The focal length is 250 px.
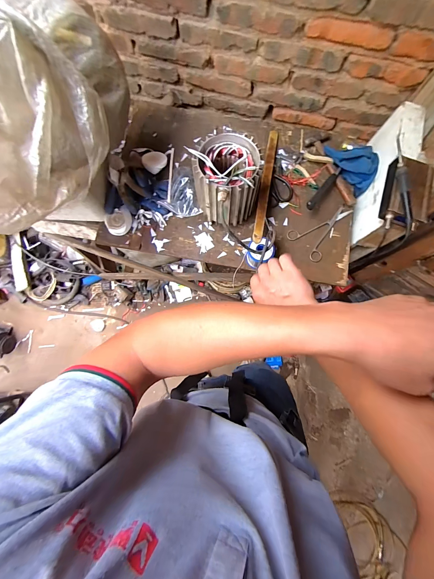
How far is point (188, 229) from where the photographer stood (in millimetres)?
662

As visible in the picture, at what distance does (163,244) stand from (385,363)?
560 mm

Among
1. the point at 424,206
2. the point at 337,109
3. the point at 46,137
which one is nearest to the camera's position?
the point at 46,137

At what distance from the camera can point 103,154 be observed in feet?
1.498

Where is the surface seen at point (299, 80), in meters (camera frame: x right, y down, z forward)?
(0.245, -0.619, 0.744)

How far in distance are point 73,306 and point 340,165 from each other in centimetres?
143.4

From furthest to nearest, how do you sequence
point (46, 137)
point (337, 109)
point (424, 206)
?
point (337, 109), point (424, 206), point (46, 137)

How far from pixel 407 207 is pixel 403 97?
0.471 metres

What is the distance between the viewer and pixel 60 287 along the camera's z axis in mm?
1422

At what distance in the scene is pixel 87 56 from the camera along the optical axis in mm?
429

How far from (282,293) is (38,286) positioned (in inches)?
59.38

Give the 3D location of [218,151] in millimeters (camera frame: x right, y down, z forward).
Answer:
(3, -299, 544)

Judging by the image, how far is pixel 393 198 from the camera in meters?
0.531

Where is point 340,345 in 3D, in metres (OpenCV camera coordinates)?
(0.103, 0.046, 0.209)

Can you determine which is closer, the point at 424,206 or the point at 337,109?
the point at 424,206

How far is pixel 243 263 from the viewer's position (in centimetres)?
65.4

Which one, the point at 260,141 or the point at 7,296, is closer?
the point at 260,141

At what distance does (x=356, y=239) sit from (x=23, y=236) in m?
1.632

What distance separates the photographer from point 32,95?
0.347 metres

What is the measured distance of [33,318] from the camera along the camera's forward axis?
4.626ft

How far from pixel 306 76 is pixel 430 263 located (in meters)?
0.770

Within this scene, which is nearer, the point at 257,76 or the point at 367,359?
the point at 367,359

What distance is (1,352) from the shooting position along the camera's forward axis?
1.212 meters
